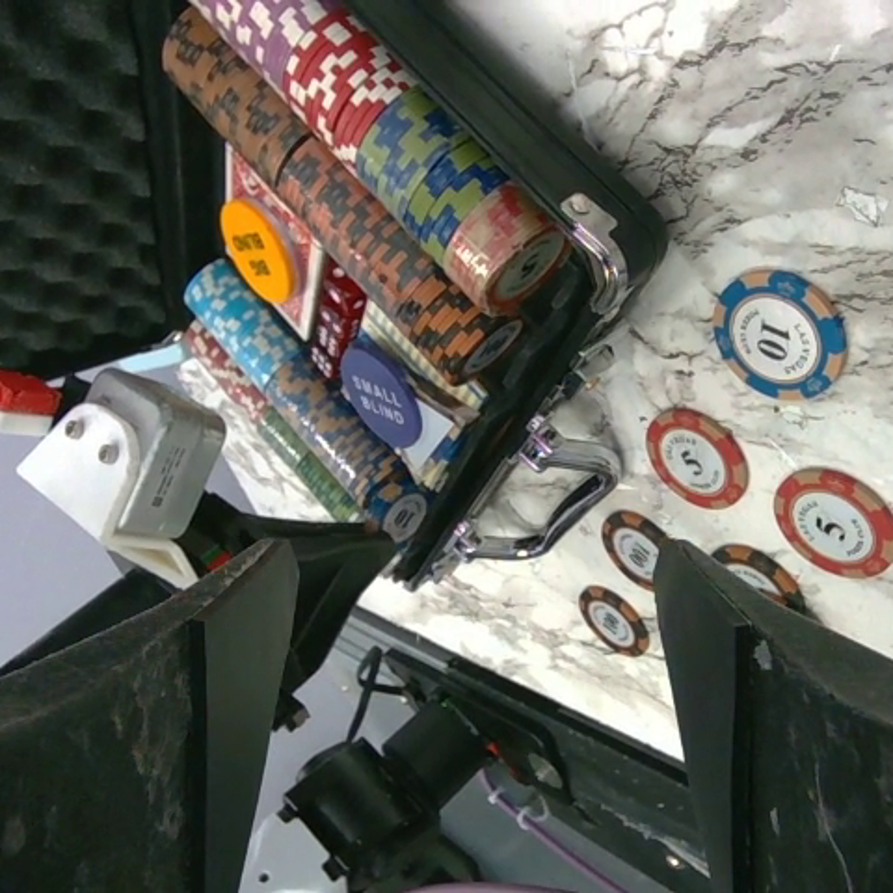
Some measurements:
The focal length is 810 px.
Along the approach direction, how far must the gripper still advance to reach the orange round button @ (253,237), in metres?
0.217 metres ahead.
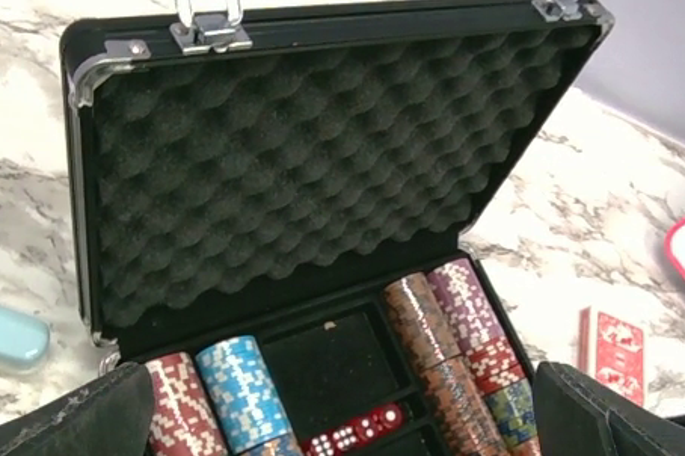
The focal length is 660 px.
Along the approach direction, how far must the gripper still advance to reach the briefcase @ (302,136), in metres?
0.197 metres ahead.
